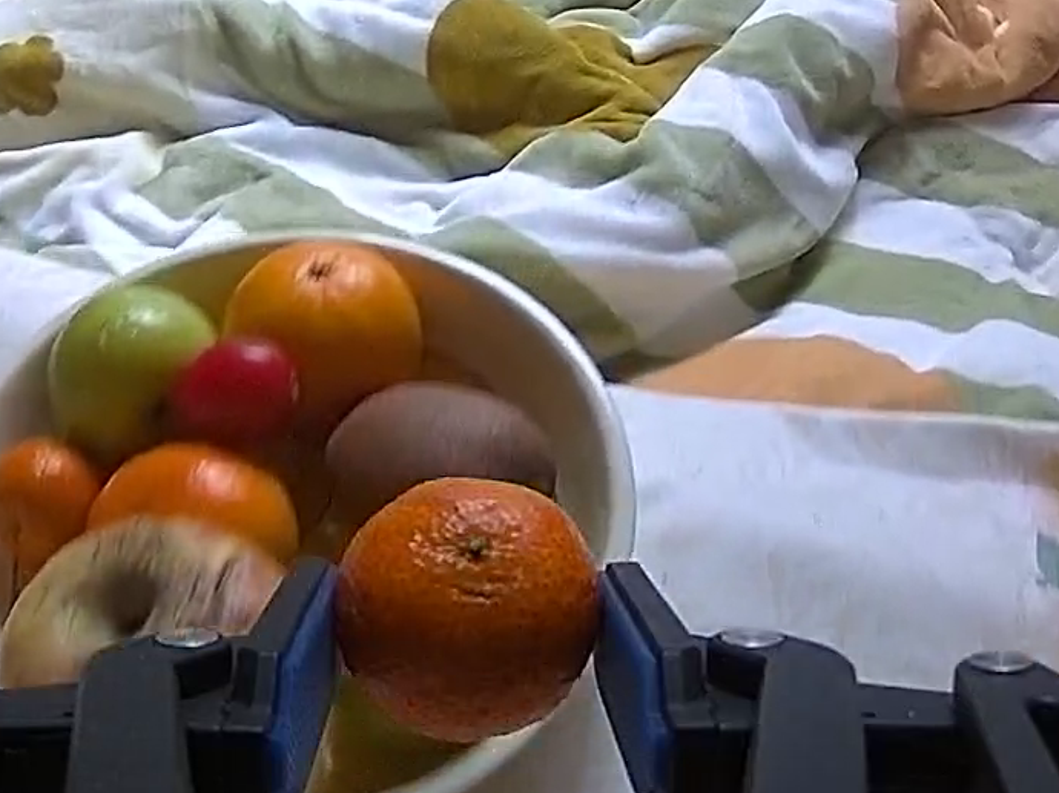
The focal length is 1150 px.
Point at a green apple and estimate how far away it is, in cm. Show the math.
Pixel: (123, 347)
Opposite edges: (73, 442), (164, 291)
Apparent span = √((164 − 73)² + (442 − 291)²) = 176 px
Actual span ≈ 5.0 cm
Distance = focal length × actual span / apparent span = 1150 × 5.0 / 176 = 32.7 cm
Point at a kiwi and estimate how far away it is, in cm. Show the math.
Pixel: (405, 436)
Opposite edges: (326, 458), (541, 430)
Apparent span = √((541 − 326)² + (458 − 430)²) = 217 px
Actual span ≈ 5.7 cm
Distance = focal length × actual span / apparent span = 1150 × 5.7 / 217 = 30.2 cm
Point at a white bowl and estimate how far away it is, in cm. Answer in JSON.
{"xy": [490, 325], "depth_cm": 33.7}
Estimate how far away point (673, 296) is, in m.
0.566
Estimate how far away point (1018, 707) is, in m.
0.080
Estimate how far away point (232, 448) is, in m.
0.294
